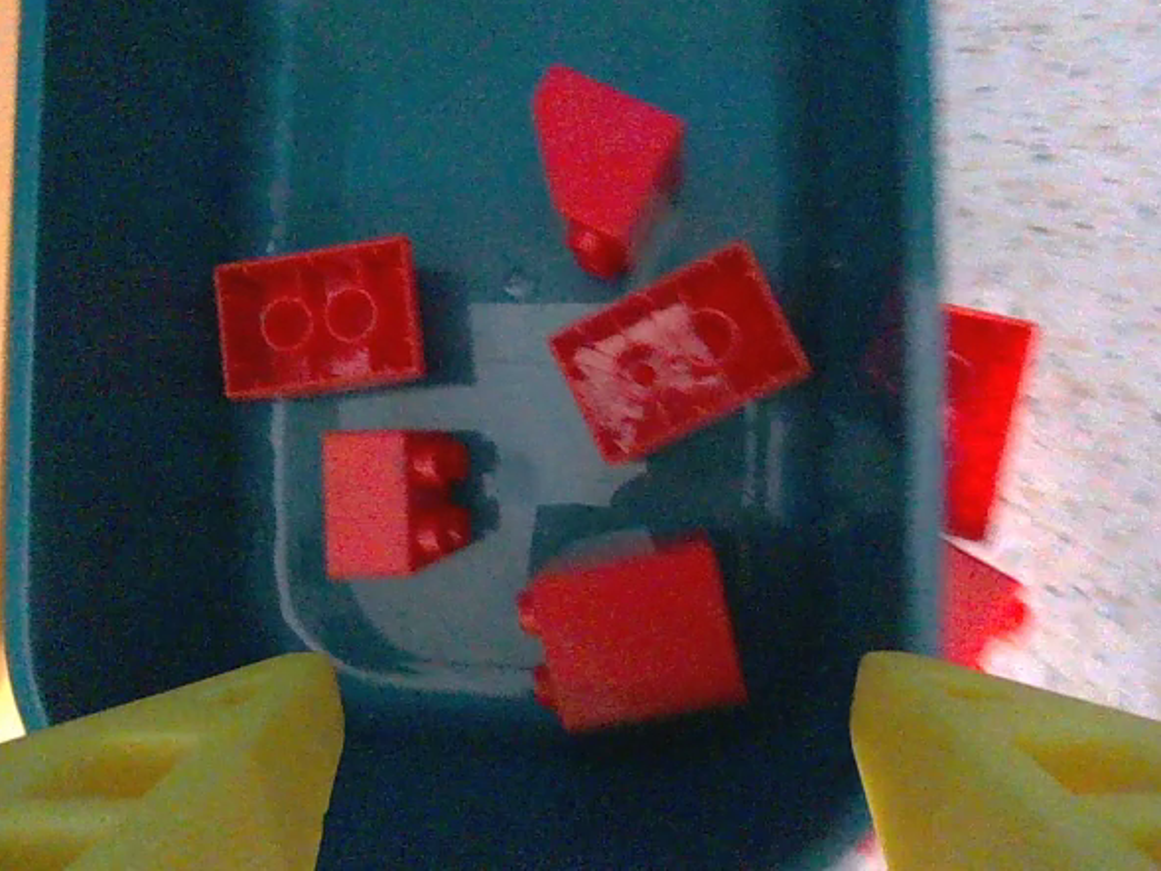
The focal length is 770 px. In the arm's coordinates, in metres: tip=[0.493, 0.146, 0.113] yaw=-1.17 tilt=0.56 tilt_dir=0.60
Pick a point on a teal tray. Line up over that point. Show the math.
Teal tray: at (148, 162)
Spot straight below the gripper: (633, 602)
Offset right in the image ≈ -0.107 m
Offset up in the image ≈ 0.096 m
Image right, in the arm's axes = (cos(yaw), sin(yaw)) = (cos(-1.17), sin(-1.17)) = (0.390, -0.921)
Image up, in the arm's axes = (-sin(yaw), cos(yaw)) = (0.921, 0.390)
Move = offset right * image right + offset up * image up = -0.107 * (0.390, -0.921) + 0.096 * (0.921, 0.390) = (0.047, 0.136) m
Goal = tip + move = (0.493, 0.146) + (0.047, 0.136) = (0.540, 0.282) m
Distance to move = sqrt(0.047^2 + 0.136^2) = 0.144 m
Lined up before moving (within 0.02 m)? 0.144 >= 0.02, so no
